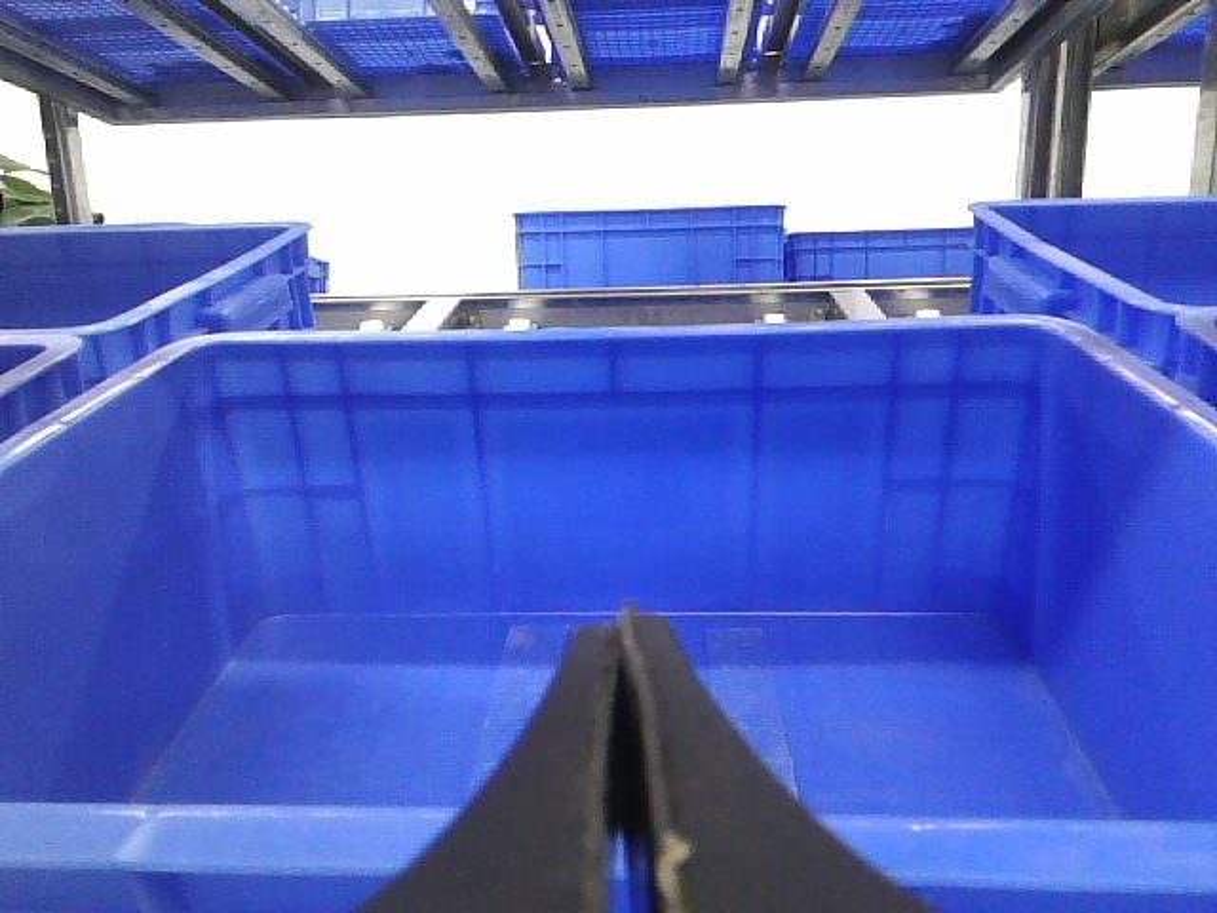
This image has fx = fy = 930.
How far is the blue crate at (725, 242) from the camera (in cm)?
149.2
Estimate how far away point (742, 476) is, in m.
0.47
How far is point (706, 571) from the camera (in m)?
0.49
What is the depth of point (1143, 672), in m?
0.35
